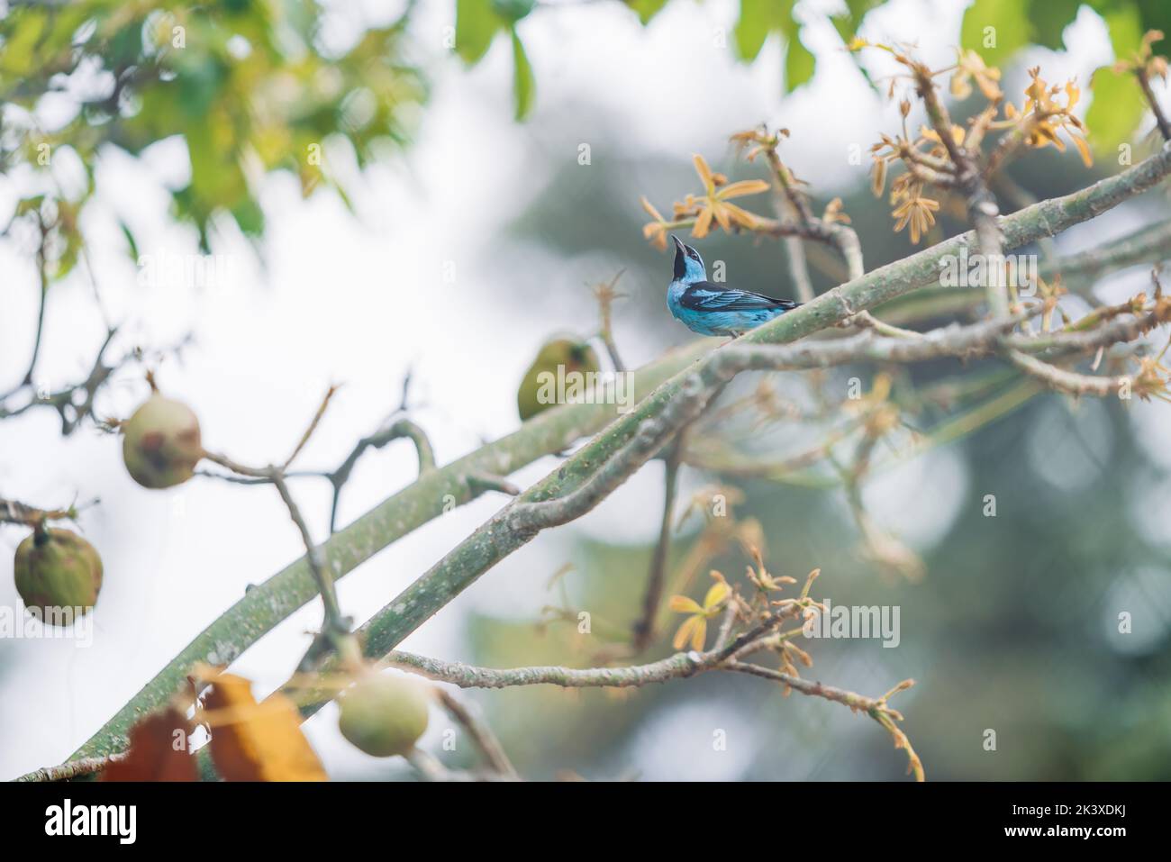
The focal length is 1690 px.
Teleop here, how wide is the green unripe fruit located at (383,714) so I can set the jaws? 5.1cm.
